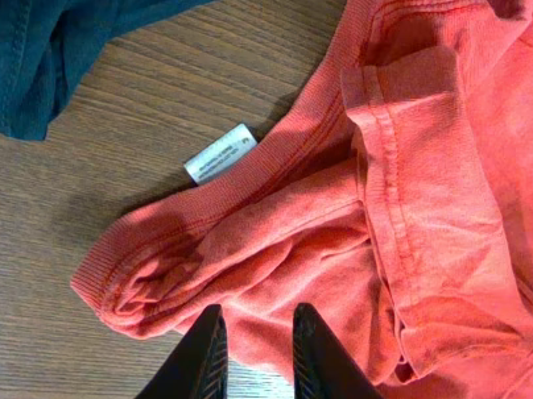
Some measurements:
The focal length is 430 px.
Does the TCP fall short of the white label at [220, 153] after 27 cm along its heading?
no
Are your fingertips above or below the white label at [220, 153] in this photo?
below
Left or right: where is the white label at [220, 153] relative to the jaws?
left
